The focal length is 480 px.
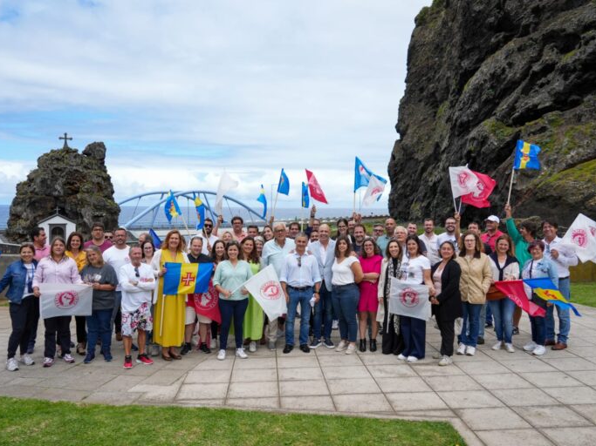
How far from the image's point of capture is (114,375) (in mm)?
6940

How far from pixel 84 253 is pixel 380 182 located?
8.04m

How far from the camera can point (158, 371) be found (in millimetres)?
7158

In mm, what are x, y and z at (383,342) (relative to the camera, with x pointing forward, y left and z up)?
(8118, -1423, -2001)

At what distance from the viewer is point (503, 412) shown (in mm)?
5610

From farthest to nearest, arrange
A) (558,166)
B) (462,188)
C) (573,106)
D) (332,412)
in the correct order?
(573,106)
(558,166)
(462,188)
(332,412)

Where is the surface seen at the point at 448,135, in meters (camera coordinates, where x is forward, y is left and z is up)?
(37.60, -11.60, 6.74)

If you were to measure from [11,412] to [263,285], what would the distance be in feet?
12.5

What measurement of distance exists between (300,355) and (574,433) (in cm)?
404

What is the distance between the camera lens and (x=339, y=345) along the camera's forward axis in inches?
330

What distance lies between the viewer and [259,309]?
27.2 feet

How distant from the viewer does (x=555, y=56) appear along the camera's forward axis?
26.4 meters

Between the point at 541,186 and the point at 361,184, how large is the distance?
31.5ft

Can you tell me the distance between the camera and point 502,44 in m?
33.2

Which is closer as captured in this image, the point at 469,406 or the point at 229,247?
the point at 469,406

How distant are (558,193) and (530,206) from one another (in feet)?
3.89

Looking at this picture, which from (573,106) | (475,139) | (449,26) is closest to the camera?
(573,106)

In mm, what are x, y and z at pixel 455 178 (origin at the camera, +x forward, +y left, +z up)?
(11548, -3725, 1060)

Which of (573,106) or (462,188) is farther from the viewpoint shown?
(573,106)

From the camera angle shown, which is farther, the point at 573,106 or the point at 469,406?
the point at 573,106

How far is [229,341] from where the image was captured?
30.0 feet

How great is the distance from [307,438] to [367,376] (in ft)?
7.14

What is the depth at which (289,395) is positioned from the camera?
614cm
